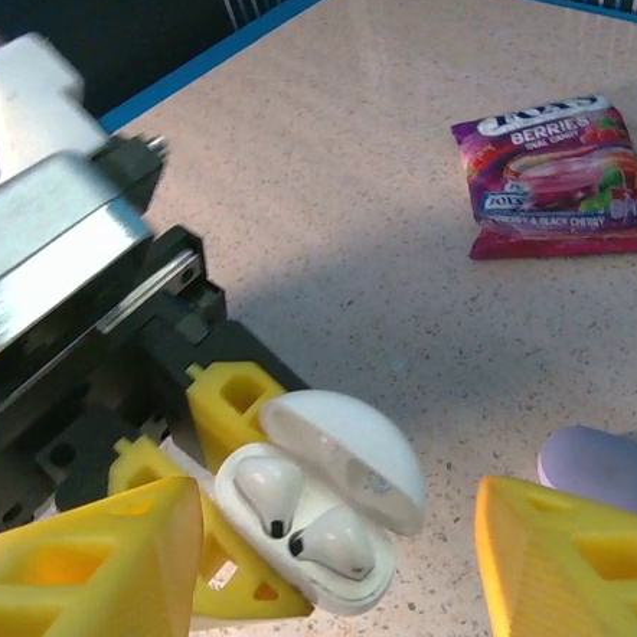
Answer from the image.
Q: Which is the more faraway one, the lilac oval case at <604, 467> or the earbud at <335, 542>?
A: That's the lilac oval case.
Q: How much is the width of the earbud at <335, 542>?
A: Approximately 1.6 centimetres.
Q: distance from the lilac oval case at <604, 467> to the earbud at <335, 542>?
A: Roughly 19.7 centimetres.
